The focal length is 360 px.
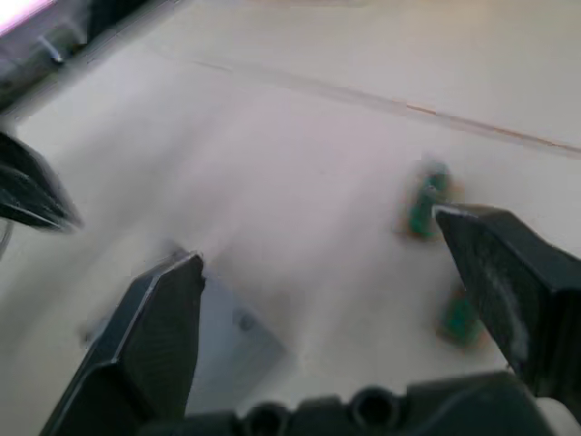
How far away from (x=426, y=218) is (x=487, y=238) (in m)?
0.135

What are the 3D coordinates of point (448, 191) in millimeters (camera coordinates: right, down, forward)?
(95, -17, 220)

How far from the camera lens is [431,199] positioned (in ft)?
0.692

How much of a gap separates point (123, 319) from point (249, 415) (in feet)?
0.100

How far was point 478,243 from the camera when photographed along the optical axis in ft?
0.264

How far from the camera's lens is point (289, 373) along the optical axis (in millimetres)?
179

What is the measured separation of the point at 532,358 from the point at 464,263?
0.092 ft

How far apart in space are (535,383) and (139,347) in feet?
0.247

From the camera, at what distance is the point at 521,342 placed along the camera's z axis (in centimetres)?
6.9

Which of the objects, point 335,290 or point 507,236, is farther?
point 335,290

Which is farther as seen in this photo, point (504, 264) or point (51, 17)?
point (51, 17)

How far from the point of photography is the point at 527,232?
0.072 metres

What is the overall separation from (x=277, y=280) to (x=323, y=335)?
4.4 centimetres

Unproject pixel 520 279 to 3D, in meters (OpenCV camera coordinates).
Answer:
(0.043, 0.011, 0.066)

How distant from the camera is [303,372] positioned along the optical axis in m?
0.178

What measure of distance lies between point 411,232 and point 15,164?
0.696 feet

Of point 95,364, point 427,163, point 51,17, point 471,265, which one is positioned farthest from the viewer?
point 427,163

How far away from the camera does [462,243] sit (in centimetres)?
9.0

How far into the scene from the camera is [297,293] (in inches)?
8.09

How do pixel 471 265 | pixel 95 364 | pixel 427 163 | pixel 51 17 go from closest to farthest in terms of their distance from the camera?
pixel 95 364 < pixel 471 265 < pixel 51 17 < pixel 427 163

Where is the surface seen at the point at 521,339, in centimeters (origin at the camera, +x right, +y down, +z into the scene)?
(4.4, 2.3, 6.9)

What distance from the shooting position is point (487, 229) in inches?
3.00

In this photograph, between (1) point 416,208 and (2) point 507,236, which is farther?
(1) point 416,208
